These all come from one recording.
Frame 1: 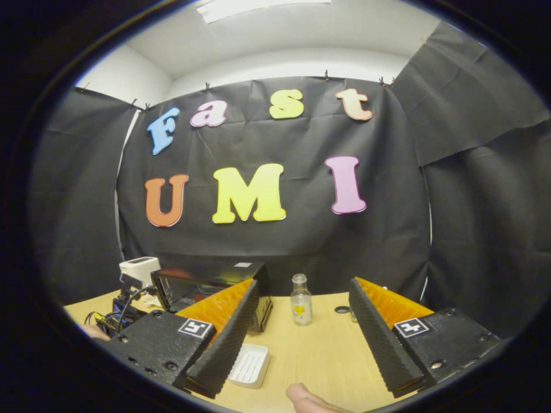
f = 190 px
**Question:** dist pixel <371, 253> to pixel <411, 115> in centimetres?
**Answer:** 86.3 cm

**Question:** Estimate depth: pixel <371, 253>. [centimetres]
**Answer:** 72.9 cm

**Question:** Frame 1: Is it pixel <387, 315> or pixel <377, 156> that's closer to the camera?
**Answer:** pixel <387, 315>

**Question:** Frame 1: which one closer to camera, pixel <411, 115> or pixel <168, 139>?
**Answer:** pixel <411, 115>

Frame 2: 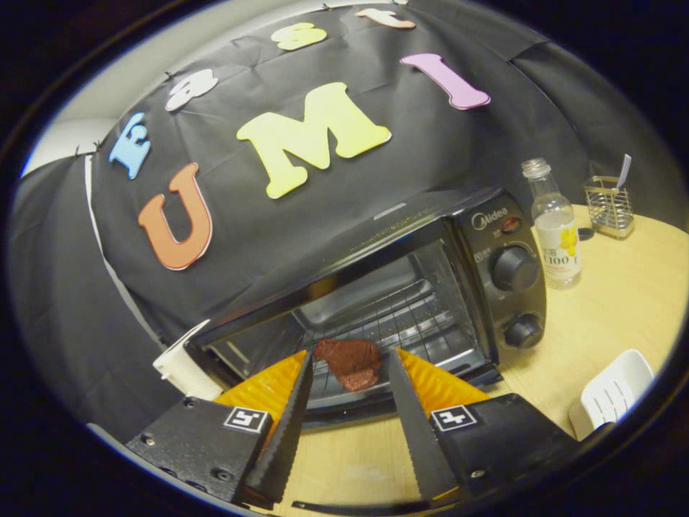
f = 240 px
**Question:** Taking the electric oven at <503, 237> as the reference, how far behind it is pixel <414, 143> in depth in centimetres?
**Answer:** 34.2 cm

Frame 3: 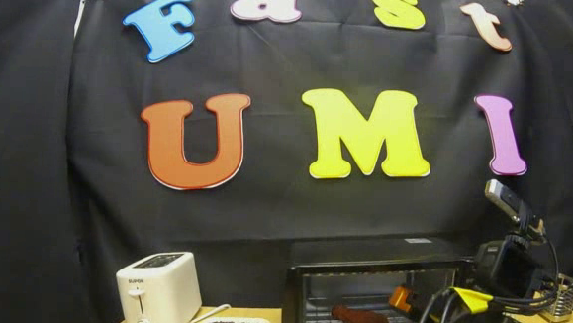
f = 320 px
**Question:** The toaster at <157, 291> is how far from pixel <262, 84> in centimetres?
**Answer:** 65.4 cm

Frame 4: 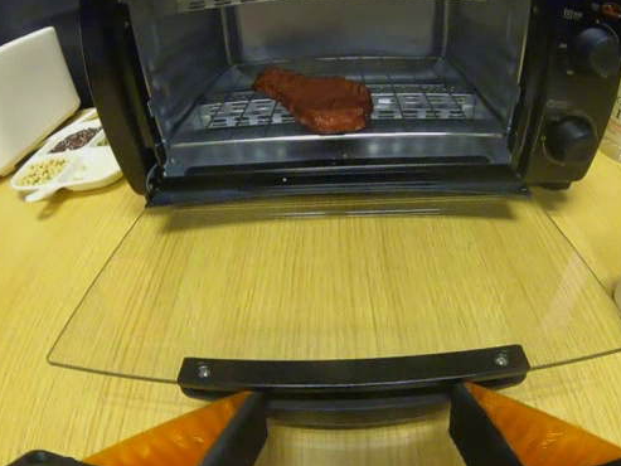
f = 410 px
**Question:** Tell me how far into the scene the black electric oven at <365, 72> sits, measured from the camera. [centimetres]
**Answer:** 37.5 cm

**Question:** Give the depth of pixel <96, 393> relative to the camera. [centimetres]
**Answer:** 17.0 cm

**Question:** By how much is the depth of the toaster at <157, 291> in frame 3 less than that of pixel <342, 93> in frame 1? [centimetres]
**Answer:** 36.7 cm

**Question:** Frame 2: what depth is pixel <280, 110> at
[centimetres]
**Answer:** 49.9 cm

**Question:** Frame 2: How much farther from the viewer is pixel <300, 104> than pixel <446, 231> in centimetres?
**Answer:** 34.3 cm

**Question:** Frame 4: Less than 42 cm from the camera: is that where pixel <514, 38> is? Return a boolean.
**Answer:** true

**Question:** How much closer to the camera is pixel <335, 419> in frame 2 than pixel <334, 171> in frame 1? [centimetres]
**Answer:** 59.1 cm

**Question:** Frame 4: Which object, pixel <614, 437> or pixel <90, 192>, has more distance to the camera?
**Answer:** pixel <90, 192>

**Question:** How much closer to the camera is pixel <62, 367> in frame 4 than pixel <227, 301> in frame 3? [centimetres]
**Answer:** 53.3 cm

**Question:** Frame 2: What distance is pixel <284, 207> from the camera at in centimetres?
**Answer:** 54.9 cm

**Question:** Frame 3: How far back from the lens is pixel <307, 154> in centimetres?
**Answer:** 81.2 cm

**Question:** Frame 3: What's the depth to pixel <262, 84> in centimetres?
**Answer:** 86.4 cm

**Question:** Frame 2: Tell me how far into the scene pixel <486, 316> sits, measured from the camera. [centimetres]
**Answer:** 16.4 cm

